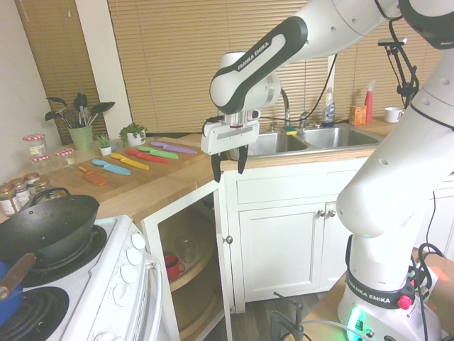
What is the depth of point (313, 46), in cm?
49.5
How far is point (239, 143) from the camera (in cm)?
82.0
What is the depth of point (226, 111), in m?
0.629
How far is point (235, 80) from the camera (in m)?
0.584
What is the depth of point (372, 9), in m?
0.434
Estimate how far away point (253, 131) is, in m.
0.844
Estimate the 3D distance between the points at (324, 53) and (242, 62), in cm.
15.6
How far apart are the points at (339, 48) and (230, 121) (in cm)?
32.5
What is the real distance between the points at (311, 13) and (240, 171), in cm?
50.0
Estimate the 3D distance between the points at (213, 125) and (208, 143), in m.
0.050
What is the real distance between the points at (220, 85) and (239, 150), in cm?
29.2
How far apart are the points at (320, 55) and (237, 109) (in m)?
0.199
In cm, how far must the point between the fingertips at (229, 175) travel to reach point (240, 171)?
4.0
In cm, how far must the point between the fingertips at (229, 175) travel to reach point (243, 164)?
5.6
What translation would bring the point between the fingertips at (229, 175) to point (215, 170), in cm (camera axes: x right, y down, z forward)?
-4.2, -1.3, -3.8
